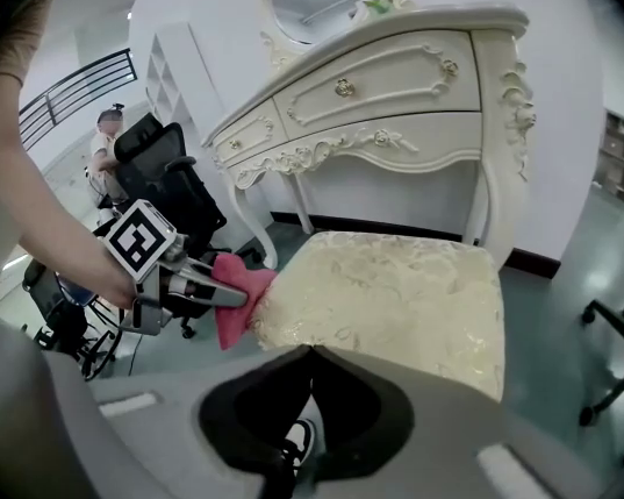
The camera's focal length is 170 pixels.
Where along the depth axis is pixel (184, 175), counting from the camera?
The range from the camera to pixel (184, 175) is 703 mm.
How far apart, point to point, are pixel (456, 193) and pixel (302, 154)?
A string stretched from pixel (456, 193) to pixel (302, 154) would measure 620 mm.
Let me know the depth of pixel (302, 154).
Relative to the camera, pixel (302, 154) sits at a depth of 414 mm.
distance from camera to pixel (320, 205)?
From the lens, pixel (320, 205) is about 1139 mm away.
